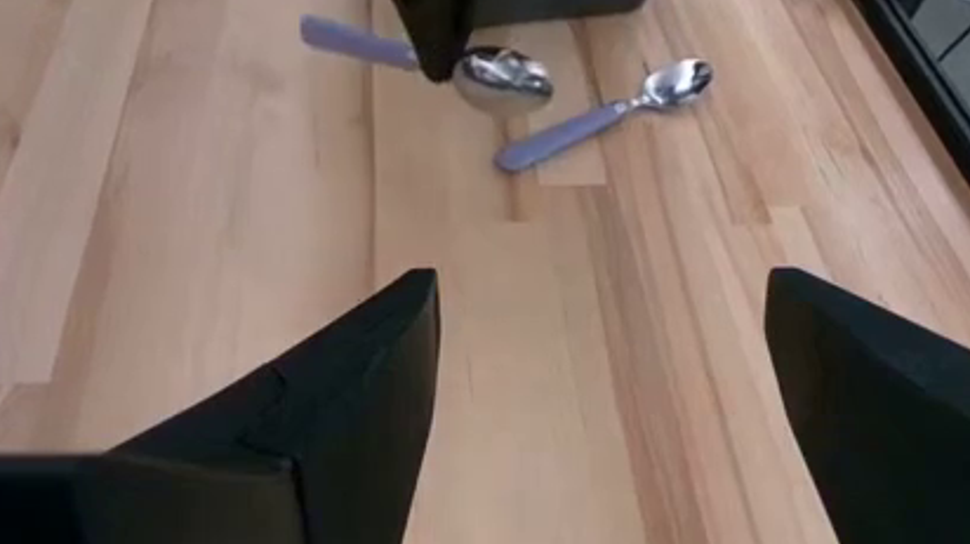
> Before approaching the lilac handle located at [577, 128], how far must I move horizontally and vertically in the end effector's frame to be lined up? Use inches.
0.4 inches right, then 3.6 inches down
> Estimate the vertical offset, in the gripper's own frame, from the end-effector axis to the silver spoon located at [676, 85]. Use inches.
3.0 inches down
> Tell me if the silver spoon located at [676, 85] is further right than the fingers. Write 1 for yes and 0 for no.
1
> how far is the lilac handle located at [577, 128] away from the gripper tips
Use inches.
approximately 14.7 inches
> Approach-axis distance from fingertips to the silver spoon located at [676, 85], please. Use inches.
approximately 16.0 inches
